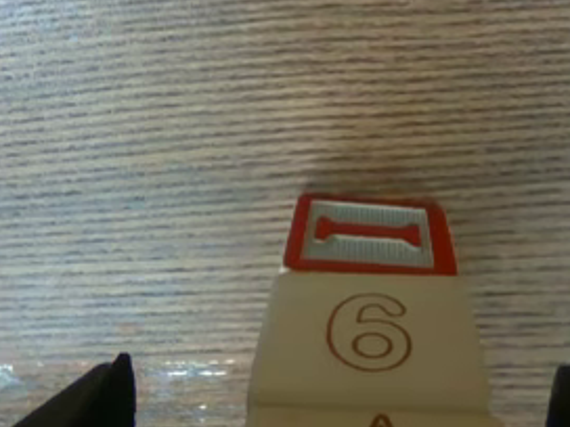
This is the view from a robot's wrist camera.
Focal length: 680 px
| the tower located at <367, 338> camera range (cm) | 9.6 |
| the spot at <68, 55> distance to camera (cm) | 13.4 |
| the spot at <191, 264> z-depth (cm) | 15.2 |
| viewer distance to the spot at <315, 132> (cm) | 13.5 |
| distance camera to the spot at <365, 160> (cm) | 13.6 |
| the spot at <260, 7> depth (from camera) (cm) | 12.5 |
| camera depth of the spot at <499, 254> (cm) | 14.2 |
